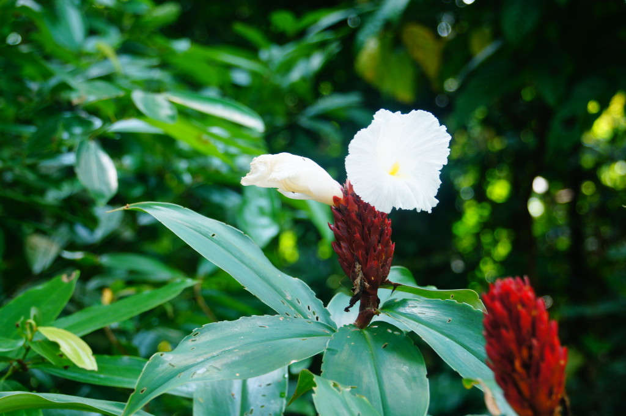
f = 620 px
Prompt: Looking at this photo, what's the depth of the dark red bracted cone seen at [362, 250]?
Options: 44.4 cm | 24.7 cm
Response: 44.4 cm

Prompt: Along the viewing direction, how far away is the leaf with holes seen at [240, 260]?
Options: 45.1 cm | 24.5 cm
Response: 45.1 cm

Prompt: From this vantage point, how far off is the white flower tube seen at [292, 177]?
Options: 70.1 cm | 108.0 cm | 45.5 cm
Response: 45.5 cm

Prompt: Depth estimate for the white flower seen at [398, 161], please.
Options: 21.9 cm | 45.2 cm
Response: 45.2 cm

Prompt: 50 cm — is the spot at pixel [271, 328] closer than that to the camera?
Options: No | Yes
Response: Yes

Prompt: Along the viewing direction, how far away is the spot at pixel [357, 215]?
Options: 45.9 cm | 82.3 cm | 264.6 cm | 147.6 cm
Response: 45.9 cm

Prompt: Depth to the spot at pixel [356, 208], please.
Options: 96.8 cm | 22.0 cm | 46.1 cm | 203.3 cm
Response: 46.1 cm

